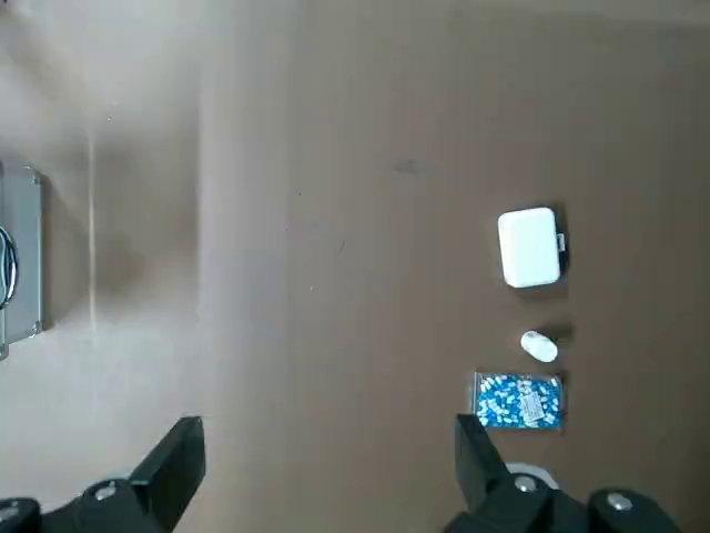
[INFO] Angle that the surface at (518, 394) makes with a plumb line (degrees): 87°
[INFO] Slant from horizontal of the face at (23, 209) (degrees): 88°
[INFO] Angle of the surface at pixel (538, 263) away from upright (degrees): 87°
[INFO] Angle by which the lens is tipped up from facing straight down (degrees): 5°
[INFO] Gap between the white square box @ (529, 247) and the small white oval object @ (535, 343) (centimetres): 7 cm
